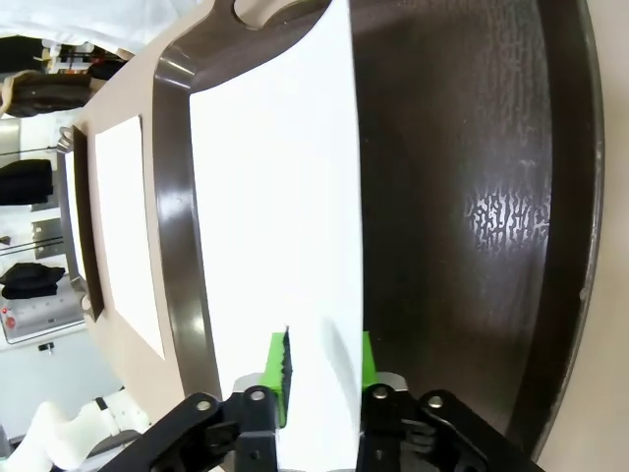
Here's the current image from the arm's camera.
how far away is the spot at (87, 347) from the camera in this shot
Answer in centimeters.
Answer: 385.1 cm
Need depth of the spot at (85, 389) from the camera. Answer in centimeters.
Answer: 380.6 cm
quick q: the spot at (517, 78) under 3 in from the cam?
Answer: nope
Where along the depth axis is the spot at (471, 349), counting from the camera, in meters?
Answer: 0.140 m
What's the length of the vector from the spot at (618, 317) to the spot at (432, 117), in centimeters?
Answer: 11.0 cm
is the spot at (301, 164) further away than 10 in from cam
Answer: nope
